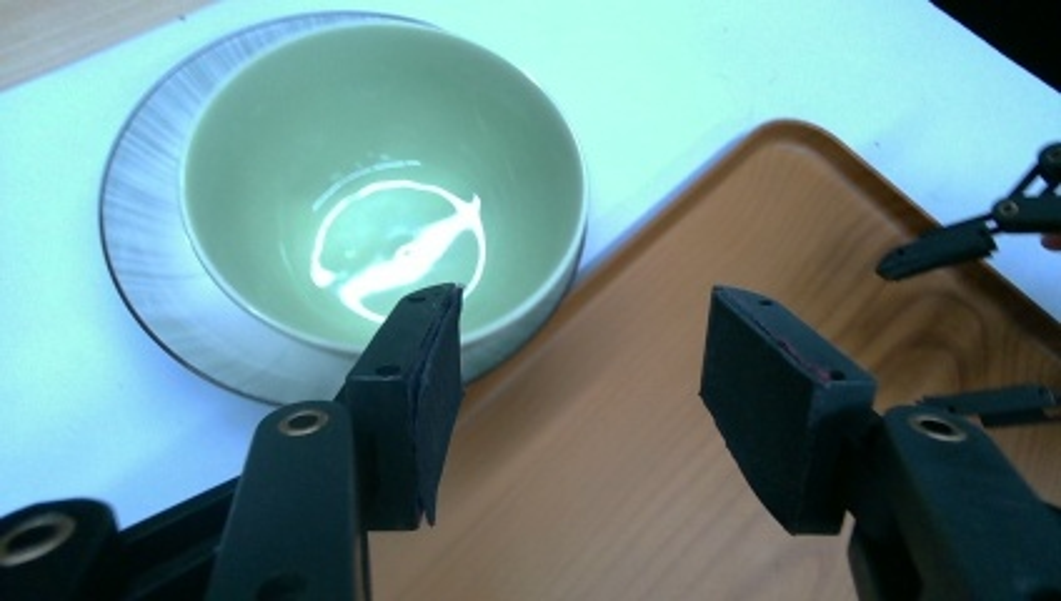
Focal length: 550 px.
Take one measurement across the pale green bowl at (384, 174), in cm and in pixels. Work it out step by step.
Real size ≈ 12.3 cm
Edge pixels: (188, 155), (583, 223)
Size in the image = √((583 - 188)² + (223 - 155)²) = 401 px
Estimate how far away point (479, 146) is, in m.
0.217
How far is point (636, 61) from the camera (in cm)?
30.4
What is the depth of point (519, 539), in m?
0.199
